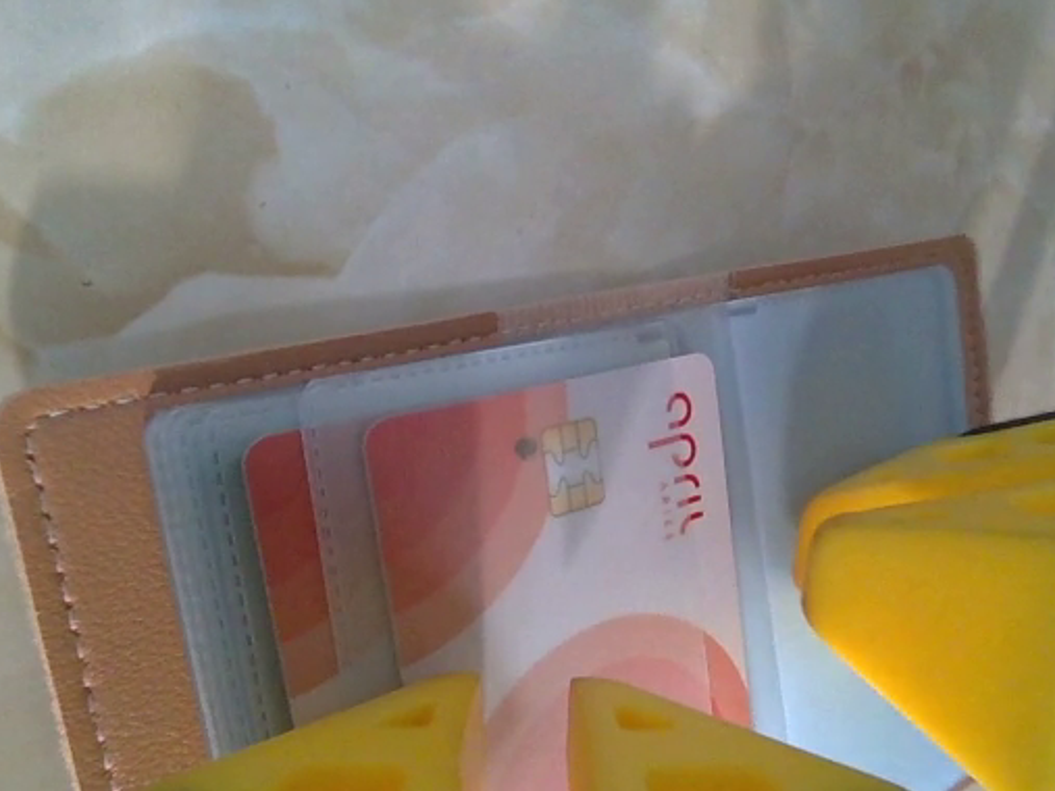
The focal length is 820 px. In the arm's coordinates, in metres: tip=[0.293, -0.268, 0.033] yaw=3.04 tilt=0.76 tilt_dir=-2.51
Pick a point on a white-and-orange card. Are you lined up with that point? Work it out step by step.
White-and-orange card: at (554, 525)
Where the gripper would land if lowered straight down: (497, 704)
Error right in the image ≈ 0.008 m
Error up in the image ≈ 0.021 m
Image right, in the arm's axes = (cos(yaw), sin(yaw)) = (cos(3.04), sin(3.04)) = (-0.995, 0.101)
Image up, in the arm's axes = (-sin(yaw), cos(yaw)) = (-0.101, -0.995)
Move = error right × image right + error up × image up = 0.008 × (-0.995, 0.101) + 0.021 × (-0.101, -0.995) = (-0.010, -0.020) m
Target = tip + move = (0.293, -0.268) + (-0.010, -0.020) = (0.283, -0.288) m
Length of the move = √((-0.010)² + (-0.020)²) = 0.022 m
Lined up (within 0.02 m)? 0.022 ≥ 0.02, so no
